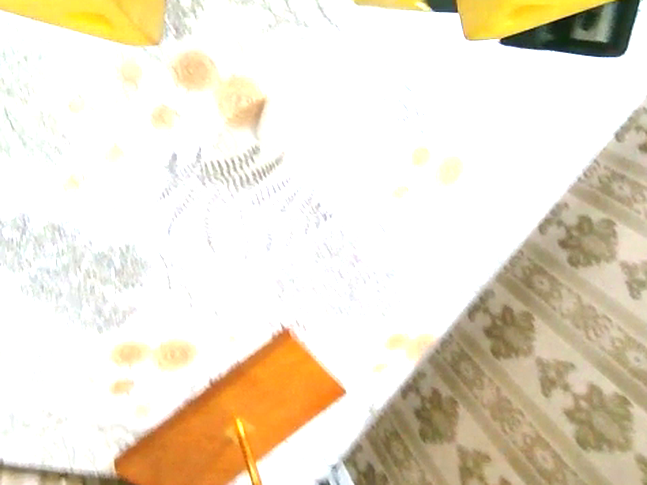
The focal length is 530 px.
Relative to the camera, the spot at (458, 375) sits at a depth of 684 mm.
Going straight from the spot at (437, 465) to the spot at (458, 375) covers 111 mm.
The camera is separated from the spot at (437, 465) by 659 mm.
